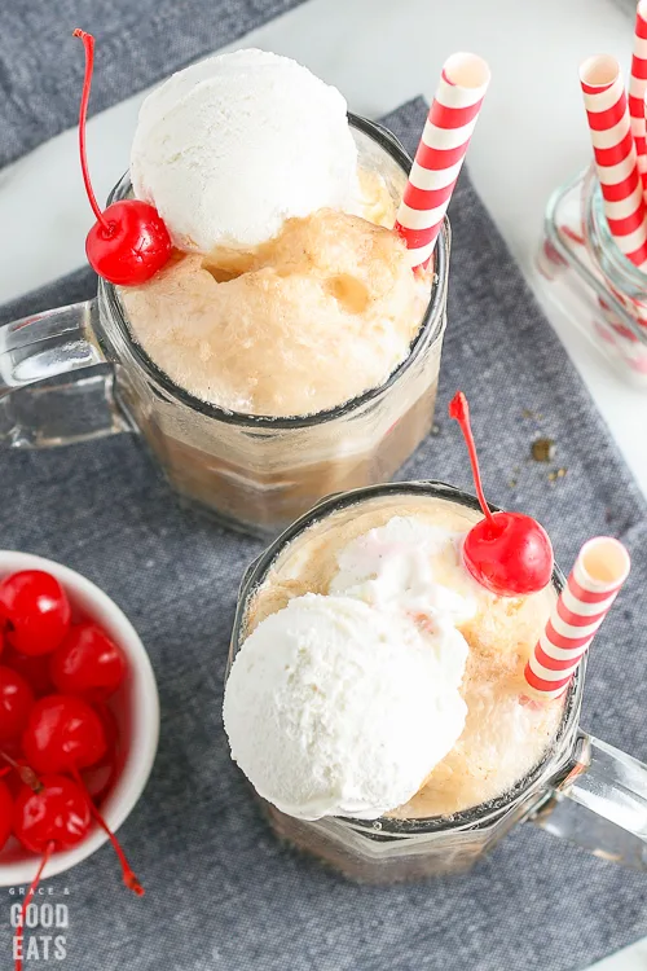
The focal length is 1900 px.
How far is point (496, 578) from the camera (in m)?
0.427
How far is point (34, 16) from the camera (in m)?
0.572
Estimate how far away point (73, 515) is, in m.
0.547
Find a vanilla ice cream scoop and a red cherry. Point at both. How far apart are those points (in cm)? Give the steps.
Vanilla ice cream scoop: at (343, 707), depth ≈ 41.1 cm
Red cherry: at (123, 222), depth ≈ 44.8 cm
Gap in the image plane ≈ 12.2 cm
Depth gap = 44.8 - 41.1 = 3.7 cm
Total distance = sqrt(gap in the image plane^2 + depth gap^2) = sqrt(12.2^2 + 3.7^2) = 12.7 cm
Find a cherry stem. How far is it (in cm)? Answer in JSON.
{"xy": [83, 119], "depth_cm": 44.5}
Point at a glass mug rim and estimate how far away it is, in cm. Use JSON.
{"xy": [430, 821], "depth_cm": 43.5}
